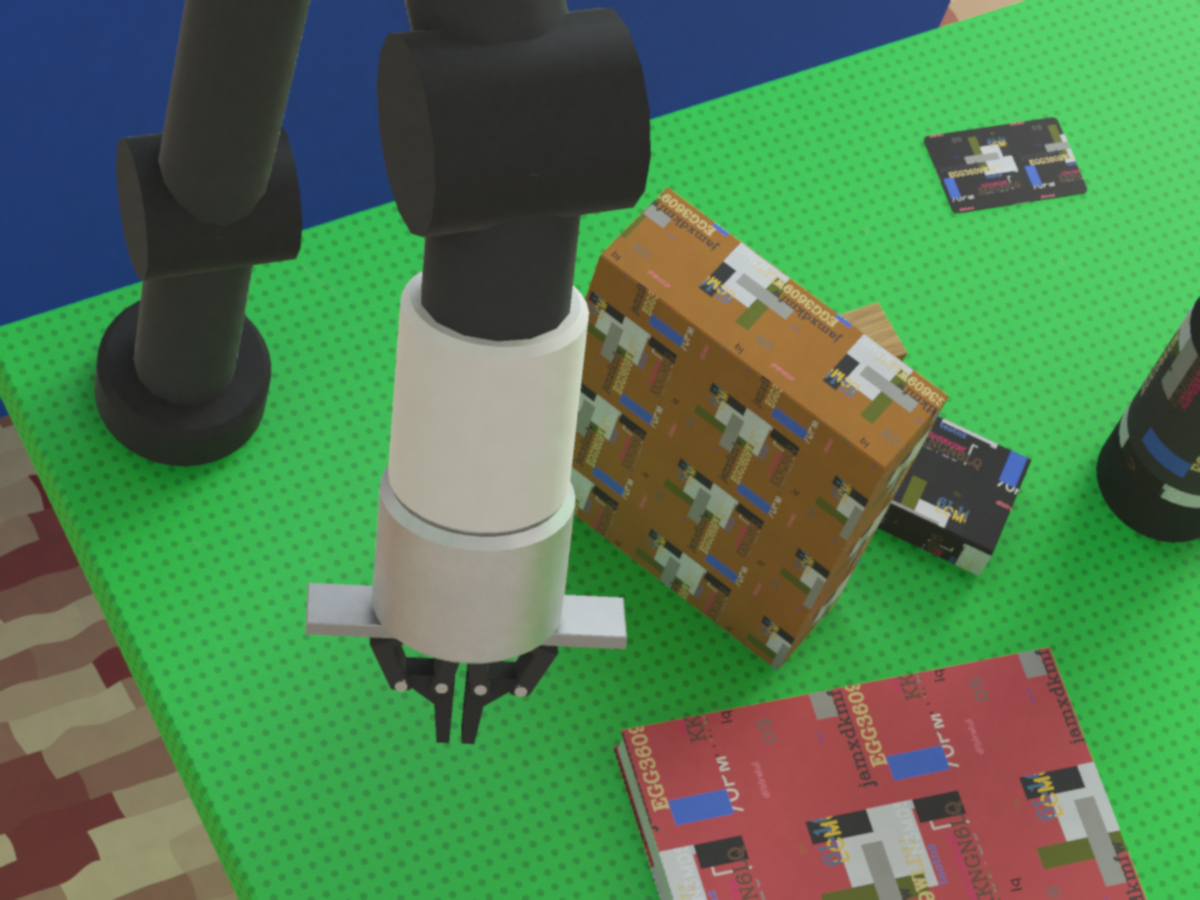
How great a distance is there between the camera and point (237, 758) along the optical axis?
1.569 m

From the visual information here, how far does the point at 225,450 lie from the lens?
64.56 inches

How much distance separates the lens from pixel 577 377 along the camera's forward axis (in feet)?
3.623

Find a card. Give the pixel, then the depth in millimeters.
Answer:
[1005,165], 1839 millimeters

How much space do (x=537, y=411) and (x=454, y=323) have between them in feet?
0.140

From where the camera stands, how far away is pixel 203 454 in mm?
1632

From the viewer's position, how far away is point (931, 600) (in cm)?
168.7

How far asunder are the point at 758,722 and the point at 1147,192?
442mm

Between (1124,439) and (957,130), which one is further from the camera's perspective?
(957,130)

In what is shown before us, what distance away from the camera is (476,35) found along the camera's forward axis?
1.034 metres

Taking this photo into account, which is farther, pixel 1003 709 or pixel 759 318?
pixel 1003 709

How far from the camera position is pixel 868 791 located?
5.253ft

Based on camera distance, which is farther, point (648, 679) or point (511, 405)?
point (648, 679)

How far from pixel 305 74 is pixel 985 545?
0.711 meters

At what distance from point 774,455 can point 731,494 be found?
5.4 cm

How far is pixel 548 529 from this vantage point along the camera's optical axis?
1.129 meters

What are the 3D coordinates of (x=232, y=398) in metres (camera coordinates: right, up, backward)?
(-0.187, 0.026, -1.629)

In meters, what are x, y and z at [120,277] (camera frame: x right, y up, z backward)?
(-0.343, 0.123, -2.292)
